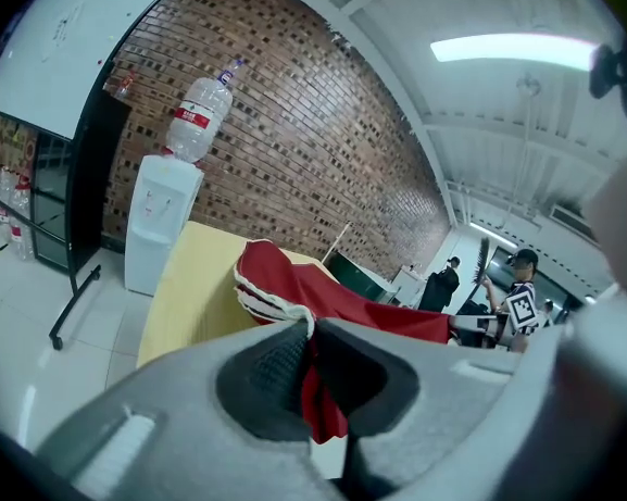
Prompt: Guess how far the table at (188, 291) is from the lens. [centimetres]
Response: around 26.0 cm

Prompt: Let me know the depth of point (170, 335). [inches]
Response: around 6.9 in

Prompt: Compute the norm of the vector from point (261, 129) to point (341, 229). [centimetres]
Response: around 127.7 cm

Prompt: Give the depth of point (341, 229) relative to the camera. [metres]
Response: around 1.844 m

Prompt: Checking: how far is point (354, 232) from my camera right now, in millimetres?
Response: around 1972 mm

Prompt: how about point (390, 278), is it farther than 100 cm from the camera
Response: yep

